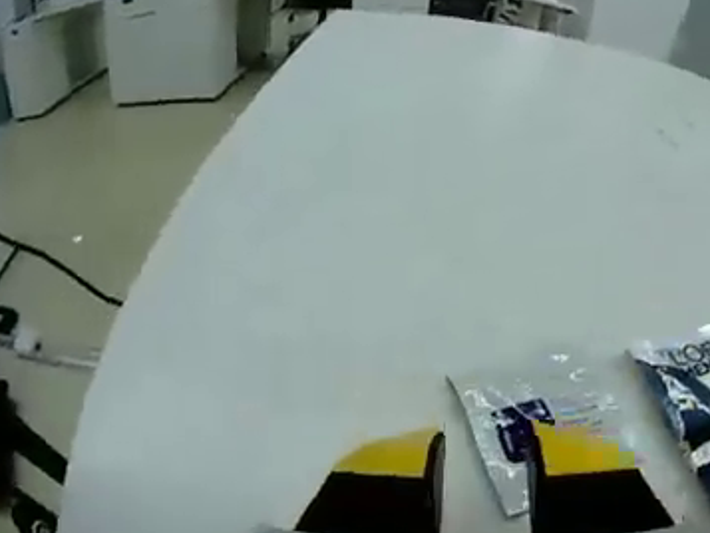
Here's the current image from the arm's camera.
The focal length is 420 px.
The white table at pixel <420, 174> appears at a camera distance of 10.5 inches.
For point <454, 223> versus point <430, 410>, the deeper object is point <454, 223>.
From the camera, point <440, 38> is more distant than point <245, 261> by 15.2 inches.
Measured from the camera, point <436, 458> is 3.7 inches away.
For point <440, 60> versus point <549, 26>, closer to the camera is point <440, 60>.
